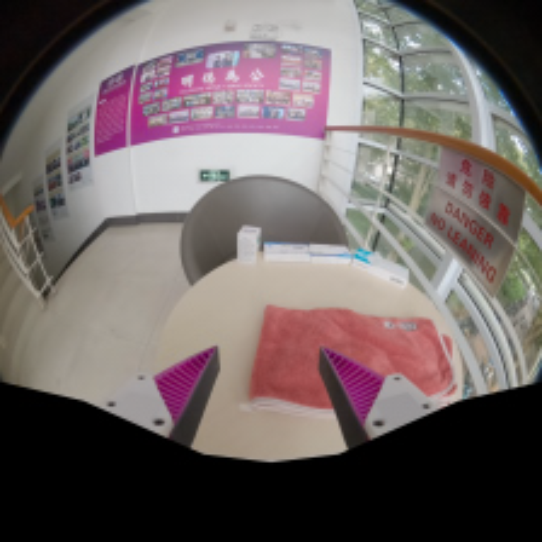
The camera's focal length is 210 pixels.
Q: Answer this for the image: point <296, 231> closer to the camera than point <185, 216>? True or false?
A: True
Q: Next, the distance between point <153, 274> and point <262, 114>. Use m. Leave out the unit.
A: 1.81
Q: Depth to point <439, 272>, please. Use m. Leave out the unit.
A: 1.22
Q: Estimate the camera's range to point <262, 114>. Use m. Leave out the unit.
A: 1.68
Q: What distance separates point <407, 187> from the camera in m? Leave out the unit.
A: 1.96
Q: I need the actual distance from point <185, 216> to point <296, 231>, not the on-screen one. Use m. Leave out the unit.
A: 1.76
